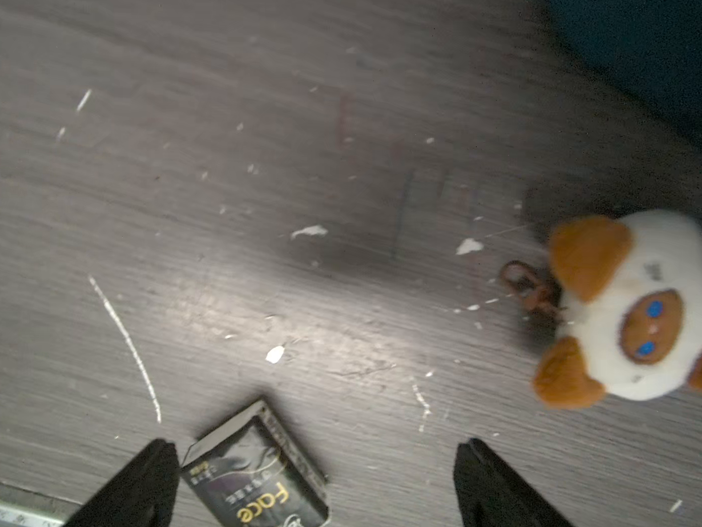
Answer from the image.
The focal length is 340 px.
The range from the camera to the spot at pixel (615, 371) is 5 in.
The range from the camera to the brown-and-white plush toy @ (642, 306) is 5 in.
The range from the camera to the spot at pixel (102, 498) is 3 in.
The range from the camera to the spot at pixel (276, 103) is 6 in.
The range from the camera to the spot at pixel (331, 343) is 7 in.
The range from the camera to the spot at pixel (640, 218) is 5 in.
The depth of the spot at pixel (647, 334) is 5 in.
